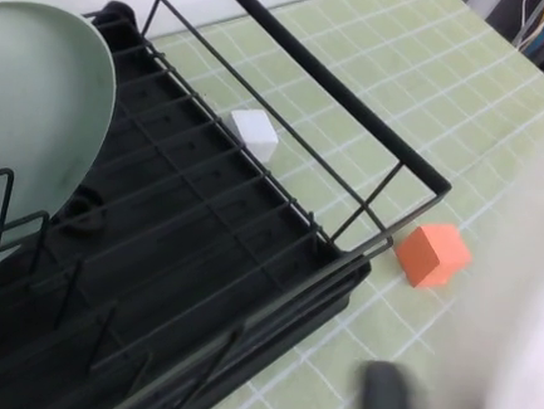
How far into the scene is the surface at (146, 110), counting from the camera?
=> about 60.9 cm
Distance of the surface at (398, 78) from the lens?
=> about 83.3 cm
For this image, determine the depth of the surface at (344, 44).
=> about 83.7 cm
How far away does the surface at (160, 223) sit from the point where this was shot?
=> about 53.3 cm
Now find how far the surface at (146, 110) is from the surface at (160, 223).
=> about 12.0 cm
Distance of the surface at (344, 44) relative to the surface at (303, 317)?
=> about 41.0 cm
